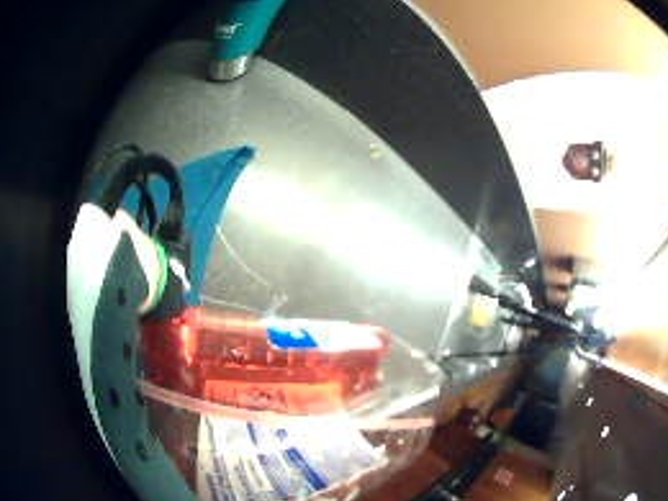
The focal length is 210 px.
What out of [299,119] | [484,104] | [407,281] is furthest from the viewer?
[407,281]

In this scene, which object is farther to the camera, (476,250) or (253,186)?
(476,250)

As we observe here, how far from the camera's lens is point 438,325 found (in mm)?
451

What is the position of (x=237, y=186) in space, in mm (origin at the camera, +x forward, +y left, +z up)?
(264, 135, 85)

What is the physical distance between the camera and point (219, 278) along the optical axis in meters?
0.262

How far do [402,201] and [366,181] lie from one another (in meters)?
0.086

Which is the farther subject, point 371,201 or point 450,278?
point 450,278

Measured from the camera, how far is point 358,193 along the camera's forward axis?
0.341 m

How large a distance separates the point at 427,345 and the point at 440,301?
11.4 cm

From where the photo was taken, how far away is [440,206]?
0.430 m

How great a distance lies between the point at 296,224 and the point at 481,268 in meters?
0.570

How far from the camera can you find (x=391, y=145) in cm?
35.9

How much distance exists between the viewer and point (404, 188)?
381 mm

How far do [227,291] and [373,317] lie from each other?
24.9cm

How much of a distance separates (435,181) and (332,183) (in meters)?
0.226

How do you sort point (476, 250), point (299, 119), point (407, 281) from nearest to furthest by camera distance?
point (299, 119), point (407, 281), point (476, 250)

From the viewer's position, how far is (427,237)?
41.7 centimetres

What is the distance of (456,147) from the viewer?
29.9 cm

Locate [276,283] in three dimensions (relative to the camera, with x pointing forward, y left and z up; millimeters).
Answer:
(294, 84, -45)

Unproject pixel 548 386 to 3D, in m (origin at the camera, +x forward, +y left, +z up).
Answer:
(1.374, -2.861, -1.981)

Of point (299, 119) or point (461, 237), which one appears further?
point (461, 237)

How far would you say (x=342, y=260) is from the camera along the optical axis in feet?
1.101

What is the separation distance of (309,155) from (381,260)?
21.4 cm
